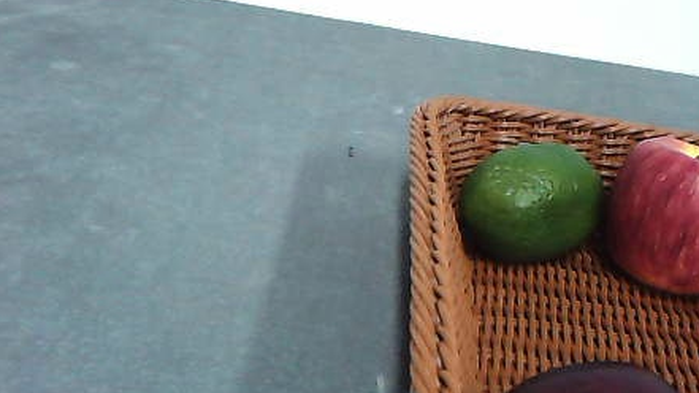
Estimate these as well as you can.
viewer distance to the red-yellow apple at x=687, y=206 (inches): 12.8
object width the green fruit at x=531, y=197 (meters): 0.070
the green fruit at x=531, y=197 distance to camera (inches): 13.1
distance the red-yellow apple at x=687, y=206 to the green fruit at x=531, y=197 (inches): 2.7
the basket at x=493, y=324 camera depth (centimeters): 32.1
